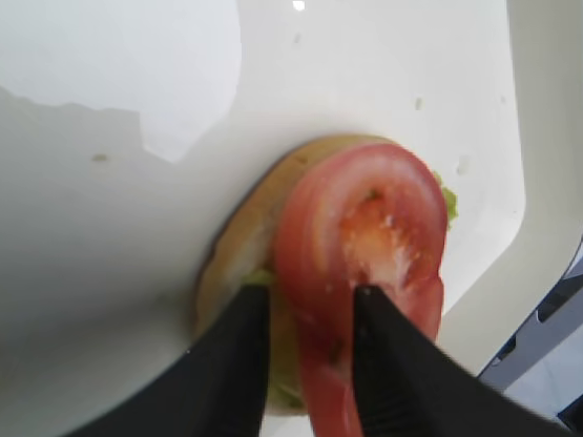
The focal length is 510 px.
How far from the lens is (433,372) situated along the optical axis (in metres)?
0.079

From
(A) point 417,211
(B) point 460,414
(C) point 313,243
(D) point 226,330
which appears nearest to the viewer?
(B) point 460,414

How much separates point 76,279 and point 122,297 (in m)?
0.012

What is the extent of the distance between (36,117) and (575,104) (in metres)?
0.177

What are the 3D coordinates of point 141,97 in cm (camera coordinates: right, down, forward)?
(-3.3, -2.6, 11.3)

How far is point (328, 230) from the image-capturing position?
0.396 ft

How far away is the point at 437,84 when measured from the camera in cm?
16.8

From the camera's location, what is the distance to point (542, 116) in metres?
0.198

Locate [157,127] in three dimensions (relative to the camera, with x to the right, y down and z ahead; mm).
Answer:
(-30, -21, 117)

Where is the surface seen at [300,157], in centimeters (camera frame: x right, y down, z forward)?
(0.2, -1.6, 13.5)

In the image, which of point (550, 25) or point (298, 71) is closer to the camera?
point (298, 71)

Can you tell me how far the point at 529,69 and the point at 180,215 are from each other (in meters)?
0.140

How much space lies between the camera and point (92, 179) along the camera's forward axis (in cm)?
11.3

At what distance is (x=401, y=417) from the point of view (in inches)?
2.86

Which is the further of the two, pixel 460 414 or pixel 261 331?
pixel 261 331

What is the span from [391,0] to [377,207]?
6.1cm

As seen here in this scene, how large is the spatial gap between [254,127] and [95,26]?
4.4 centimetres

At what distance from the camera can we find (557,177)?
0.214m

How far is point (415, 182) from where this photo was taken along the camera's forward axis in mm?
139

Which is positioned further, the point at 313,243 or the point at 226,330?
the point at 313,243

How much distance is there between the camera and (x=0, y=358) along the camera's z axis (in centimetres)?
11.6

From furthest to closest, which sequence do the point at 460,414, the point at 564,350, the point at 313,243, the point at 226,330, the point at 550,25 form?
1. the point at 564,350
2. the point at 550,25
3. the point at 313,243
4. the point at 226,330
5. the point at 460,414
